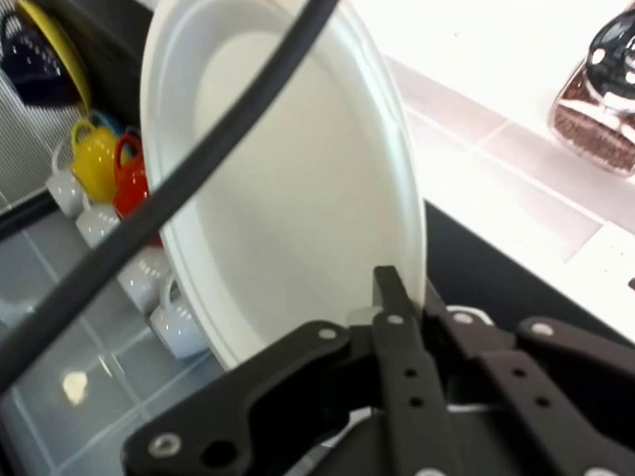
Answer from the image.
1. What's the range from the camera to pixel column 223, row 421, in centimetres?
9.1 centimetres.
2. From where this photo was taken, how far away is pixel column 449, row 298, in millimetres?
241 millimetres.
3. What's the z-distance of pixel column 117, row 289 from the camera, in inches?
25.9 inches.
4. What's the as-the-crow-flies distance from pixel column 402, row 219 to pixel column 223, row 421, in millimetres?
87 millimetres.
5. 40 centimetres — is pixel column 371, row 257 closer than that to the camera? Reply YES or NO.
YES.
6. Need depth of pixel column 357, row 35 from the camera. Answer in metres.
0.150 metres.
